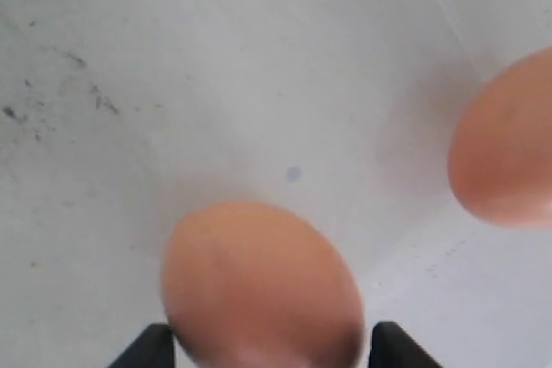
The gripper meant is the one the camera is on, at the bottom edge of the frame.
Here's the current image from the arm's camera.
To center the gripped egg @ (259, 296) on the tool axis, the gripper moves 0.1 inches left and 0.8 inches up.
